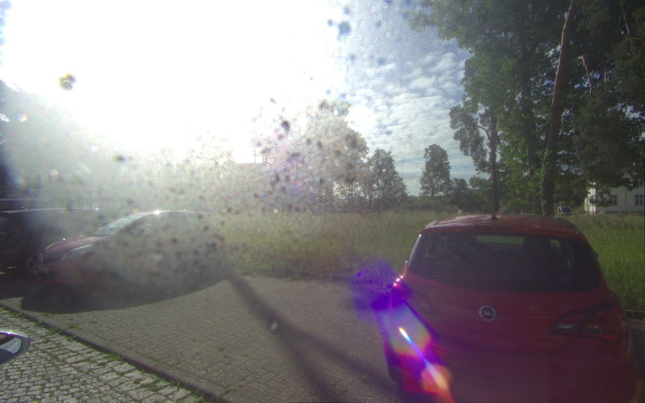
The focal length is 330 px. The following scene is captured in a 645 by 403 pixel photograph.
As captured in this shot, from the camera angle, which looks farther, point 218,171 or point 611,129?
point 218,171

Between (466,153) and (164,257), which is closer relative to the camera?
(164,257)

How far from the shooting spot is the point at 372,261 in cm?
749

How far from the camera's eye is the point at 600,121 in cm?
1541

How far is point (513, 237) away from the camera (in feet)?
7.96

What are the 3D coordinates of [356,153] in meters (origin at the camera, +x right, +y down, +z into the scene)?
(5.41, -8.26, 52.39)

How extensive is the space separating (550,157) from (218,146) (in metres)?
63.9

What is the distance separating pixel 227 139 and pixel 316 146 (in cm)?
2792

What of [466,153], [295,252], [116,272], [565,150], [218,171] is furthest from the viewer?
[218,171]

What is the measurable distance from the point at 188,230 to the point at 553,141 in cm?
2168

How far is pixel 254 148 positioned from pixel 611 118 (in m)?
47.4

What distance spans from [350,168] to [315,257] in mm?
44412

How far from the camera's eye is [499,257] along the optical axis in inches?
166

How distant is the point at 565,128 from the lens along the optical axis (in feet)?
79.3

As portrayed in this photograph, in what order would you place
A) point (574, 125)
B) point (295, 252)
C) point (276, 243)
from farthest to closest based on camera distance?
point (574, 125), point (276, 243), point (295, 252)

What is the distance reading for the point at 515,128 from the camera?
23666 millimetres

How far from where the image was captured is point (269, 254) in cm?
882

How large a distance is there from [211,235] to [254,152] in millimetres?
47005

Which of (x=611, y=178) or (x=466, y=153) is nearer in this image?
(x=611, y=178)

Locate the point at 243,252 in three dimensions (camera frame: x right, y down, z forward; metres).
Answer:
(-2.37, 1.29, 9.83)

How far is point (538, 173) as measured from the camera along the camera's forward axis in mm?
22936

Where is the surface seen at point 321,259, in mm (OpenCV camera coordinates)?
(-27, 1205, 8033)

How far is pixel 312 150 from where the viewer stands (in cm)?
5206
